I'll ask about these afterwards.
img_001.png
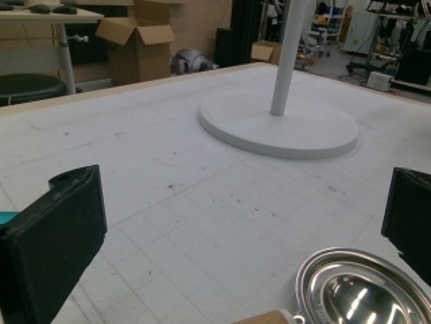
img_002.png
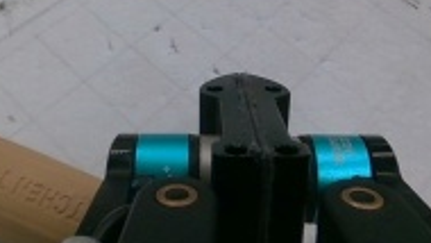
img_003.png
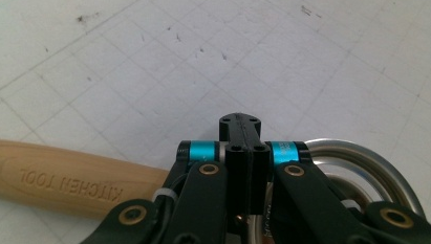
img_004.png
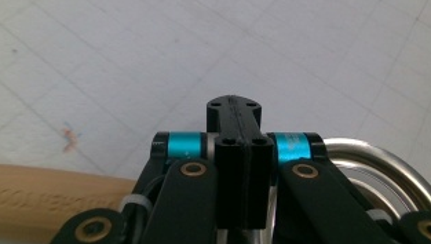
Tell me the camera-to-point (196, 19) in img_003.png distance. 0.5ft
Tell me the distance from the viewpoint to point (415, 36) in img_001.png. 10.7ft
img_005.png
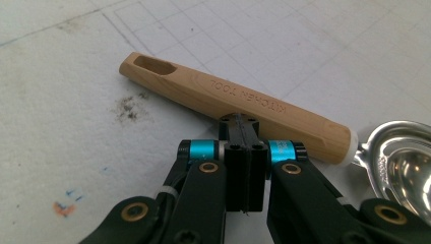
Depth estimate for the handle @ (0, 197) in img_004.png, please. 0.3ft
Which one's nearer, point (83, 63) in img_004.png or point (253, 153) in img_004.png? point (253, 153) in img_004.png
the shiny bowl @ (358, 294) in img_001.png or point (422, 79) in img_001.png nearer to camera the shiny bowl @ (358, 294) in img_001.png
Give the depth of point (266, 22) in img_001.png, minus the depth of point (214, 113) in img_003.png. 11.2ft
